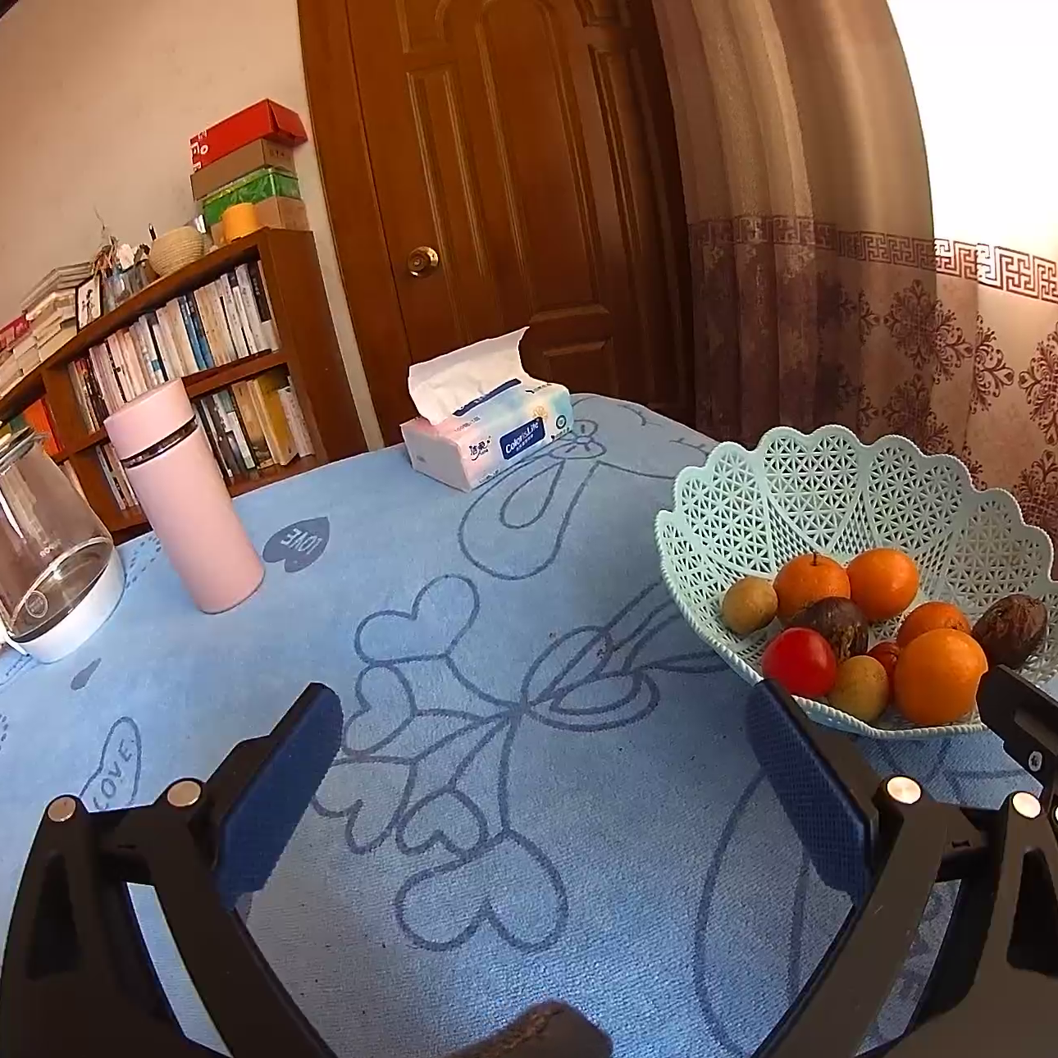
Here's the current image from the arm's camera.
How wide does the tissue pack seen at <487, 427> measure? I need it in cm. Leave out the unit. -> 14.3
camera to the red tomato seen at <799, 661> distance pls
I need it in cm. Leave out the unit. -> 16.1
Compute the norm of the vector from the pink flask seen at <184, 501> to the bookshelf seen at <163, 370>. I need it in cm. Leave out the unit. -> 100.5
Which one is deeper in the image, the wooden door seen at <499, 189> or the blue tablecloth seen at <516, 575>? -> wooden door
